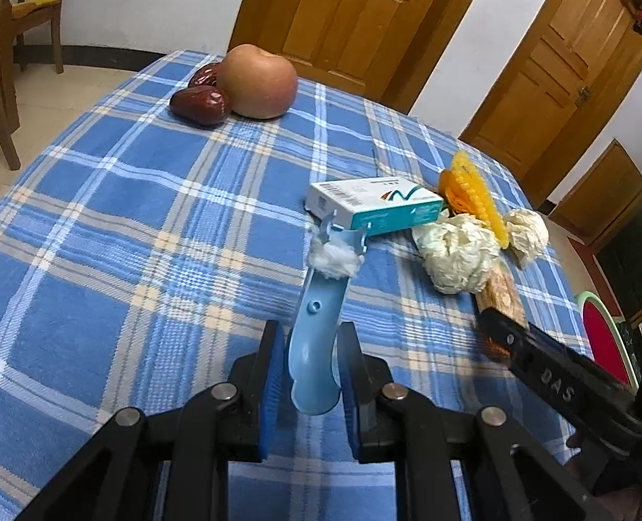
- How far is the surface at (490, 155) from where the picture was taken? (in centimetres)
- 194 centimetres.
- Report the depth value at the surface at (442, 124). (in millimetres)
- 1578 millimetres.
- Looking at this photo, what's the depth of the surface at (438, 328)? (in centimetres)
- 20 centimetres.
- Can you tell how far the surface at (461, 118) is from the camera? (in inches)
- 60 inches.
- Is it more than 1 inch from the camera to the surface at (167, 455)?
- Yes.
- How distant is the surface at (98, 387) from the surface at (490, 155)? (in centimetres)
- 237 centimetres.
